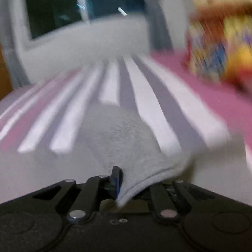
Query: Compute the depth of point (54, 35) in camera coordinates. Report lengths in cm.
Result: 155.9 centimetres
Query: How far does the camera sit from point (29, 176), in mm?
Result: 231 millimetres
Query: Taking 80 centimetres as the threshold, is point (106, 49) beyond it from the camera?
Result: yes
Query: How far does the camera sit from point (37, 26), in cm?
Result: 147.0 centimetres
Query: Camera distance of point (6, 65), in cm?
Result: 157.0 centimetres
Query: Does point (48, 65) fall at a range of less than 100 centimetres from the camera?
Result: no
